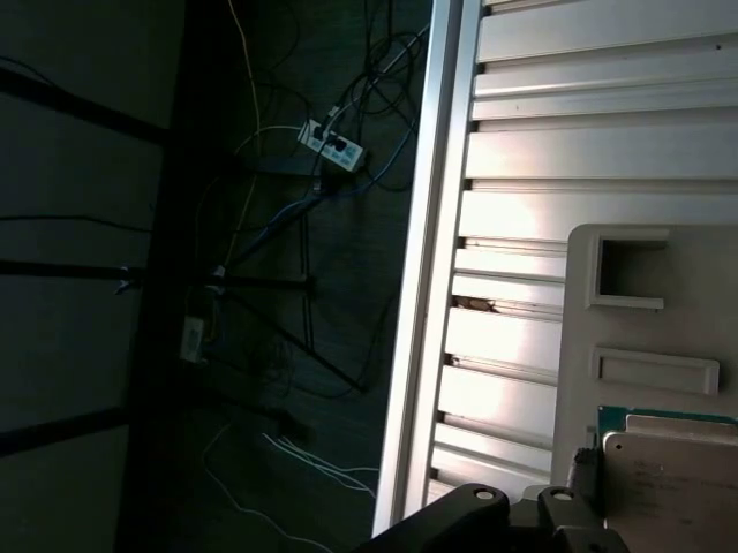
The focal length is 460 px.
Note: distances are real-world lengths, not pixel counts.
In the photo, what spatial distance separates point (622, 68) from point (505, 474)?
0.24 metres

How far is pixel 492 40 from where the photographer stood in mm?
275

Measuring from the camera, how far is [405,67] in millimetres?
1029

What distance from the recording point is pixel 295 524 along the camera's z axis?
1.12 metres

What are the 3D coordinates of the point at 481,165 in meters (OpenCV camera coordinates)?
(0.068, -0.072, 0.277)

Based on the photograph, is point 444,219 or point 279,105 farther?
point 279,105

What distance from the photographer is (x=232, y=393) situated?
1.19m

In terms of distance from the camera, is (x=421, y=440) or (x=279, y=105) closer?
(x=421, y=440)

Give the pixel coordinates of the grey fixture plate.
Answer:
(646, 334)

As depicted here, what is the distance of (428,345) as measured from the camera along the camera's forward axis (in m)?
0.28

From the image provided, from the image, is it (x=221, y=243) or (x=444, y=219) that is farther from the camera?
(x=221, y=243)

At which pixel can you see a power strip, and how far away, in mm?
(332, 149), 1074 mm

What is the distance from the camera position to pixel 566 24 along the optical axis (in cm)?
26.3

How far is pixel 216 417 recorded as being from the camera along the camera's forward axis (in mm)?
1214

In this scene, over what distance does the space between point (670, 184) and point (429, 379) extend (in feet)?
0.56

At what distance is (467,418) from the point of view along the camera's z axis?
10.53 inches

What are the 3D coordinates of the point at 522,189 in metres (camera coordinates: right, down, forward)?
(0.091, -0.055, 0.269)

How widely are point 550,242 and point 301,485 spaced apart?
3.385ft

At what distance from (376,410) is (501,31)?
89.5 centimetres
